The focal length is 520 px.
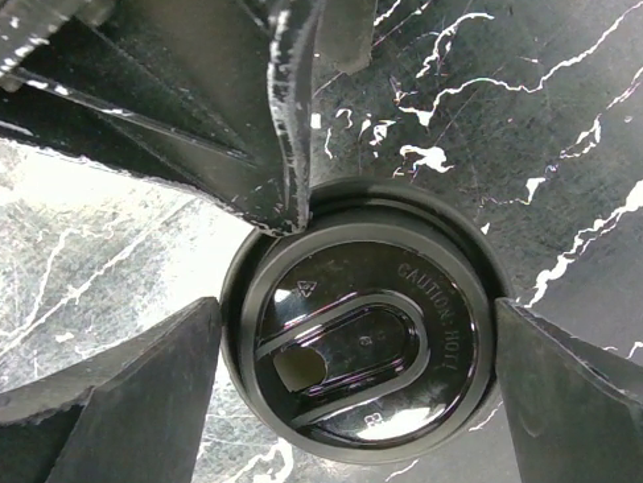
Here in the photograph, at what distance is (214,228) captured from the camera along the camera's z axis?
24.9 centimetres

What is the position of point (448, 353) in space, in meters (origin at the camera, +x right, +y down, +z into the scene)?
(0.035, 0.031, 0.141)

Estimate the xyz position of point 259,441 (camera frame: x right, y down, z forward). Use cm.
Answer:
(-3.2, 10.3, 26.8)

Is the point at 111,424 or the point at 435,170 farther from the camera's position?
the point at 435,170

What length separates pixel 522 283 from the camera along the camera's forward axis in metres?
0.236

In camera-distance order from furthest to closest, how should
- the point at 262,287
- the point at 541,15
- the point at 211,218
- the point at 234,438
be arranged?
the point at 234,438 → the point at 211,218 → the point at 541,15 → the point at 262,287

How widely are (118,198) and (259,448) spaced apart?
14.3 cm

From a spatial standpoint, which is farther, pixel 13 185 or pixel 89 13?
pixel 13 185

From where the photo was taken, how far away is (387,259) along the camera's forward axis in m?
0.139

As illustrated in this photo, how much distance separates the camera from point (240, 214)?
0.441ft

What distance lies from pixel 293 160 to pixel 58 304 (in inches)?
8.26

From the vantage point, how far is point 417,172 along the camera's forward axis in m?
0.233

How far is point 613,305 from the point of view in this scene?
0.233 metres

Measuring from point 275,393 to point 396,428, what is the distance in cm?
3.6

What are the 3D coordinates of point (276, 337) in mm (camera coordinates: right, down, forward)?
(-12, 27, 146)

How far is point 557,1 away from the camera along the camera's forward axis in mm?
212

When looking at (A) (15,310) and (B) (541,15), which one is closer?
(B) (541,15)

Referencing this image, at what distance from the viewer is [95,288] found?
10.34 inches

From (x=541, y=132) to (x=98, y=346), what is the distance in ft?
0.781

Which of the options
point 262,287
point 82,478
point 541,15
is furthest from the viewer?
point 541,15

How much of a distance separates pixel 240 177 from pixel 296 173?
16mm

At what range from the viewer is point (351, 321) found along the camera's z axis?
143mm
